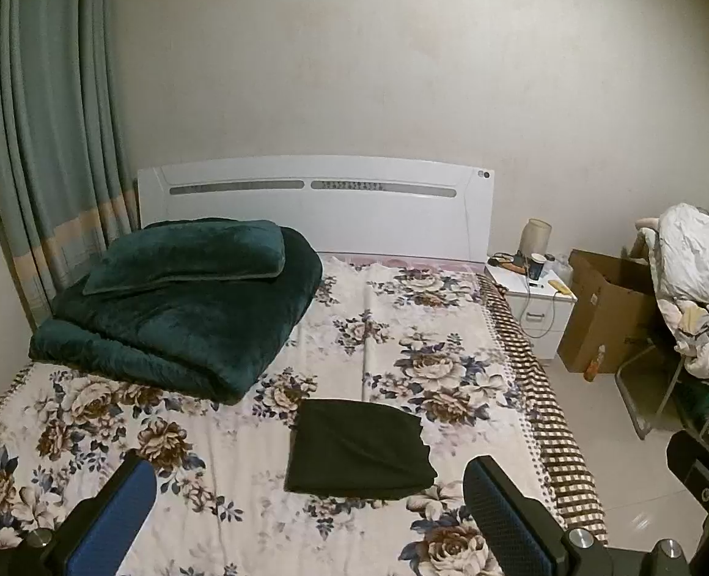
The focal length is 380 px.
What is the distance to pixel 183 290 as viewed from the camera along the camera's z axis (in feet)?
3.296

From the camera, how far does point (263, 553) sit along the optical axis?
1.758ft

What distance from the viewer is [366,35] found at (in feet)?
4.486

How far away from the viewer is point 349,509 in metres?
0.634

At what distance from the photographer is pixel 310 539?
0.570m

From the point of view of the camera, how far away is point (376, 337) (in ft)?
3.760

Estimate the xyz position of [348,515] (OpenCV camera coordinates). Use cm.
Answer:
(-0.3, 42.8, 62.1)

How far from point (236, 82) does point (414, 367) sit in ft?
4.558

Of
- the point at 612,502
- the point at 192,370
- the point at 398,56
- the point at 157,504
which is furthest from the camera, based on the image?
the point at 398,56

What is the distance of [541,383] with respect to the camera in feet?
3.242

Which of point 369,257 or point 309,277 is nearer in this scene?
point 309,277

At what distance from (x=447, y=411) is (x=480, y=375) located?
7.33 inches

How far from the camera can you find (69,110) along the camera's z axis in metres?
1.064

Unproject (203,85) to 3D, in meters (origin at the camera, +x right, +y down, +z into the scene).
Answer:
(-0.640, -0.949, 1.433)

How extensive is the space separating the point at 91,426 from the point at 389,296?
1065mm

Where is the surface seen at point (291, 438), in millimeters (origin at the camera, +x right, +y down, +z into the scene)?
(-139, 336, 787)

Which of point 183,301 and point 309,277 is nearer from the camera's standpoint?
point 183,301

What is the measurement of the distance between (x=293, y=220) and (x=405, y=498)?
1320mm

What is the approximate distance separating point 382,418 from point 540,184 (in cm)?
145.8

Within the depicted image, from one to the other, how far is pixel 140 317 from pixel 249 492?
57.9cm

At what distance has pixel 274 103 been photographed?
150.2cm

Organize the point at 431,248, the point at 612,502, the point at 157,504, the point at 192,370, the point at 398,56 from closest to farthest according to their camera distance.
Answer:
the point at 157,504 < the point at 192,370 < the point at 612,502 < the point at 398,56 < the point at 431,248

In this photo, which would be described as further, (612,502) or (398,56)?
(398,56)
